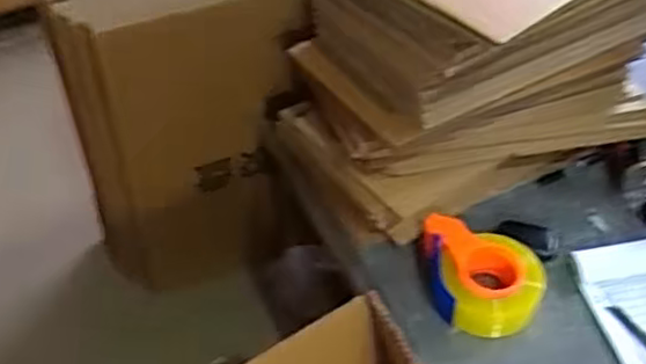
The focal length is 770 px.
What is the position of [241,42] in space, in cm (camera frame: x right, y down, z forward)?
(-12.0, -20.3, 111.7)

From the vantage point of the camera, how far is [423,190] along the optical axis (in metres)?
1.05

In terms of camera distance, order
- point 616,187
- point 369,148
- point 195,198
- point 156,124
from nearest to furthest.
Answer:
point 369,148 → point 616,187 → point 156,124 → point 195,198

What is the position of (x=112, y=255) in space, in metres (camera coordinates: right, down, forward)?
(-0.428, 0.150, 1.544)

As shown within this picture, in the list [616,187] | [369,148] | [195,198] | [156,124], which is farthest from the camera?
[195,198]

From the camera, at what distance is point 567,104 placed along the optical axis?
108.1cm

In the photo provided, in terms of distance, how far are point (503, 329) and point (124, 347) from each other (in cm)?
68.4

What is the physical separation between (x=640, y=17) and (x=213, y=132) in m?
0.66

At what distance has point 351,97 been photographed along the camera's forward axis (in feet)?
3.23

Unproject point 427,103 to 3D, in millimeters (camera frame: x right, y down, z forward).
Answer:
(126, -94, 933)

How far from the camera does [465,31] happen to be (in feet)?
2.81

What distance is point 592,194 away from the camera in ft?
3.80

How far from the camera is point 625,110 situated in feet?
3.61

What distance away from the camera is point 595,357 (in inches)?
37.16

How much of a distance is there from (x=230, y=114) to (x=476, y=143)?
1.318 ft

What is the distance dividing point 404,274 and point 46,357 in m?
0.72

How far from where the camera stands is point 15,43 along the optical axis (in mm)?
2095

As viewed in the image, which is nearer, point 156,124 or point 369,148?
point 369,148

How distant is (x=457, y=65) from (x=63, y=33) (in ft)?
1.82

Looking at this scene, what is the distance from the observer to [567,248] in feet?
3.46

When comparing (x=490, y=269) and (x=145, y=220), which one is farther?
(x=145, y=220)

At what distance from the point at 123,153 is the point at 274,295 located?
0.43m
